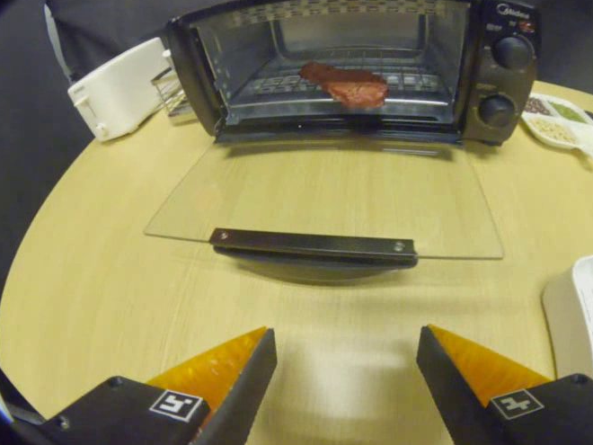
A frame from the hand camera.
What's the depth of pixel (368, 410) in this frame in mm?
It's 136 millimetres away.

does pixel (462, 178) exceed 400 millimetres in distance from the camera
No.

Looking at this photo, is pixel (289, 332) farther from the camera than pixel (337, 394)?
Yes.

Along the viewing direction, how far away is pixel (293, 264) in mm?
I'd say 197 millimetres.

